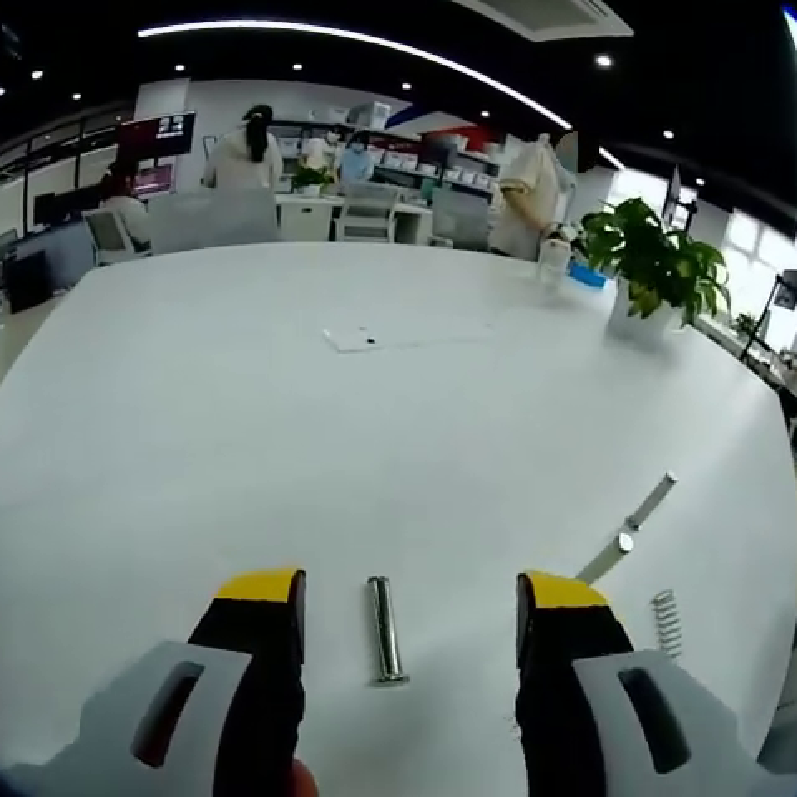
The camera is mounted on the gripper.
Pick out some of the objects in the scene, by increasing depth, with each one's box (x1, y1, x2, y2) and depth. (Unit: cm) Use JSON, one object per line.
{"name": "silver metal pin", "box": [367, 576, 410, 686], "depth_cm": 13.1}
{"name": "metal spring", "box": [651, 589, 682, 658], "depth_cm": 16.9}
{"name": "silver metal pin", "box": [626, 472, 677, 531], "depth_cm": 21.3}
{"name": "green potted plant", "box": [581, 199, 729, 335], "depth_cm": 56.5}
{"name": "gray office chair", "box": [149, 189, 281, 254], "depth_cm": 77.6}
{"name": "computer monitor", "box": [661, 166, 681, 229], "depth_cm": 130.4}
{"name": "gray office chair", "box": [432, 188, 490, 251], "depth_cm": 217.6}
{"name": "gray office chair", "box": [335, 183, 403, 242], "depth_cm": 254.1}
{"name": "green potted plant", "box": [291, 164, 330, 196], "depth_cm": 268.7}

